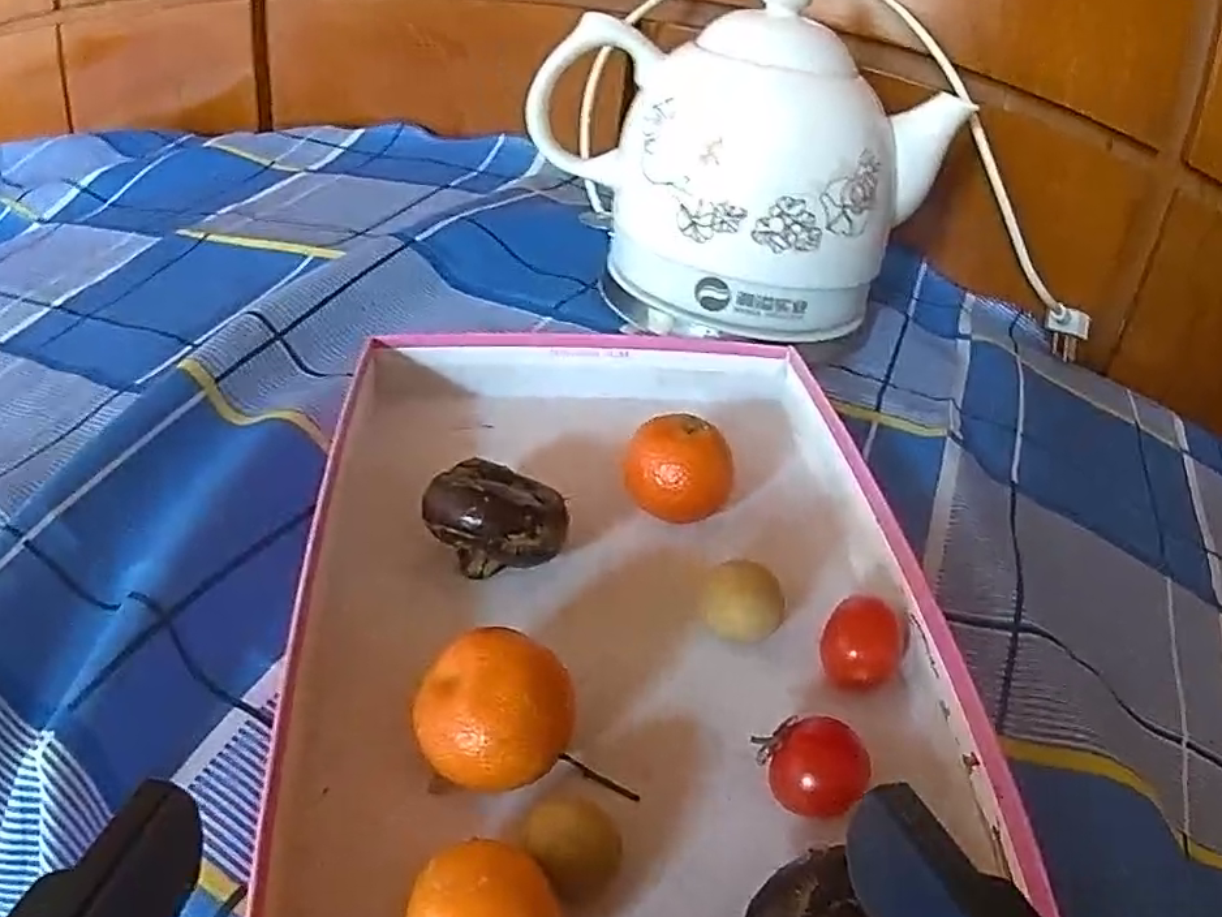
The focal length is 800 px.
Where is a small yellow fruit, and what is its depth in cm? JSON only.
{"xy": [741, 595], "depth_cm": 23.7}
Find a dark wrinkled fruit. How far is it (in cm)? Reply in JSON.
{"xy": [481, 508], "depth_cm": 24.7}
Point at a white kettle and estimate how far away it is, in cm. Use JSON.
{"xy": [764, 179], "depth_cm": 32.6}
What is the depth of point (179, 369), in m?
0.321
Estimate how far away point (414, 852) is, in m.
0.194
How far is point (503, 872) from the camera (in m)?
0.162
